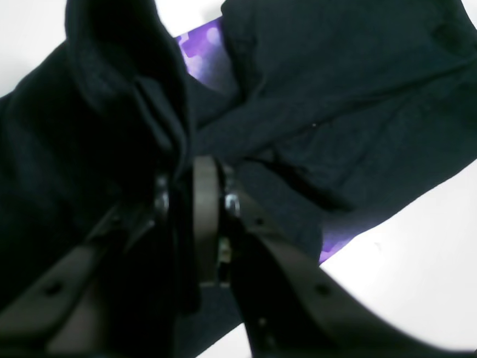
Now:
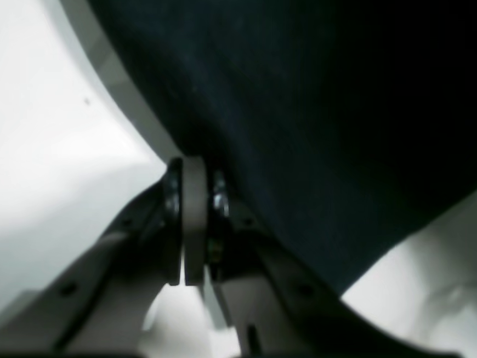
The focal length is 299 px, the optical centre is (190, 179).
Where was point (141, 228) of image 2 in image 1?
on the gripper
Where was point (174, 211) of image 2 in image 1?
on the gripper
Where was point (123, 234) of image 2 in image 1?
on the gripper
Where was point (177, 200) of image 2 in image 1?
on the gripper
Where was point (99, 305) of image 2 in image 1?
on the gripper
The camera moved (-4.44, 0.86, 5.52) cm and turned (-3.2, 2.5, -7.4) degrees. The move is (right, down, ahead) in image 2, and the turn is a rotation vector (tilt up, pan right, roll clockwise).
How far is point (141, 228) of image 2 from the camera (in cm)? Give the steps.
Same point in image 1: it moves with the camera, so can't triangulate
Depth by eye ~ 8.4 cm
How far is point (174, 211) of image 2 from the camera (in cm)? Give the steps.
Same point in image 1: it moves with the camera, so can't triangulate
Depth by eye ~ 9.3 cm
